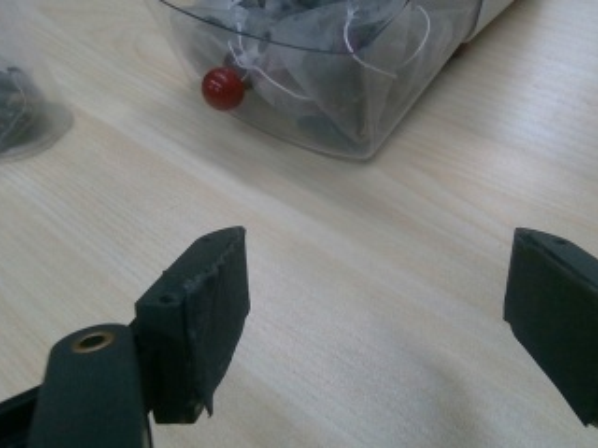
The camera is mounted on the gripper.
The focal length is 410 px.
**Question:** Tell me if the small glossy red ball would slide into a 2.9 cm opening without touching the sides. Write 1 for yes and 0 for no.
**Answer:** 1

